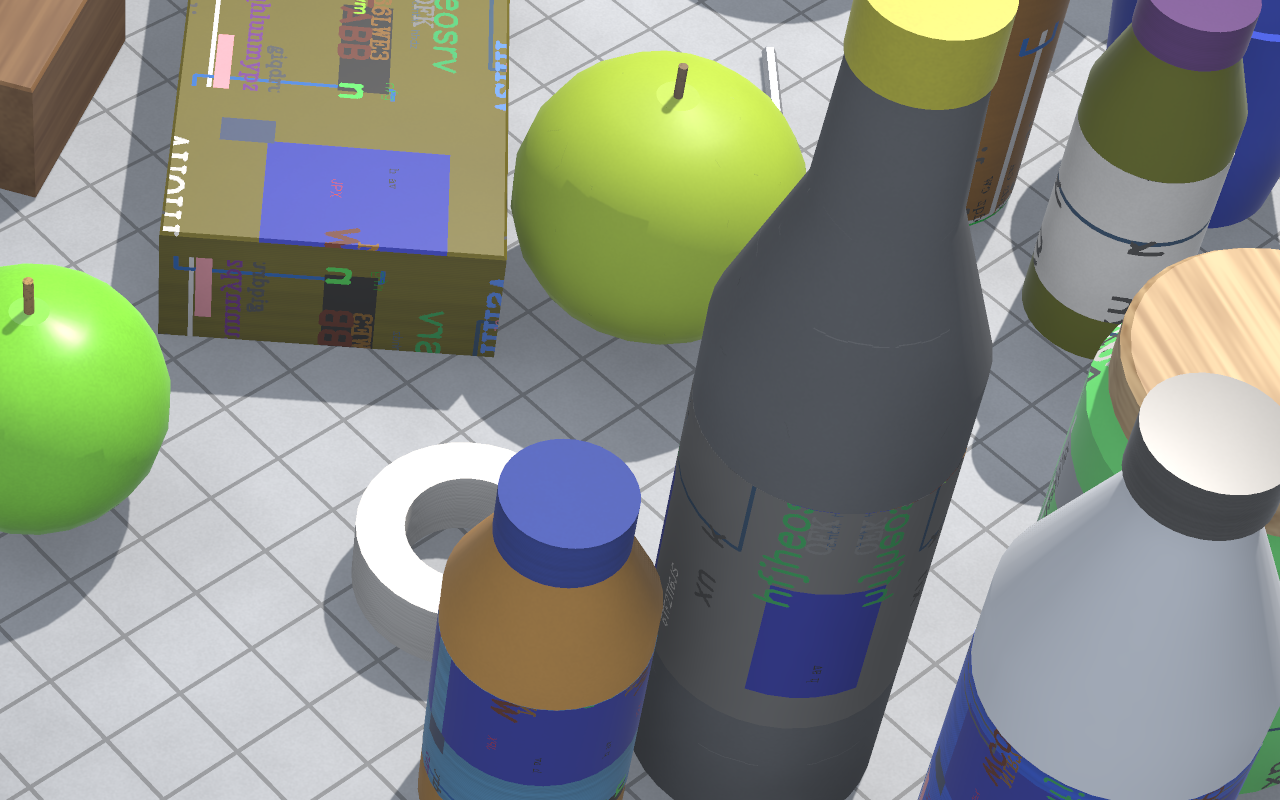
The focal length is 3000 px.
distance camera the bottle seen at 828,426
[A] 0.96 m
[B] 0.24 m
[C] 0.38 m
[D] 0.60 m
Answer: [D]
From where the camera stands, is the point at 961,363 or the point at 669,446 closer?
[A] the point at 669,446
[B] the point at 961,363
Answer: [B]
Quick sanity check: the point at 364,297 more than 0.53 m out from the camera?
[A] Yes
[B] No
Answer: [A]
Quick one: depth of the point at 694,323?
[A] 1.12 m
[B] 0.77 m
Answer: [B]
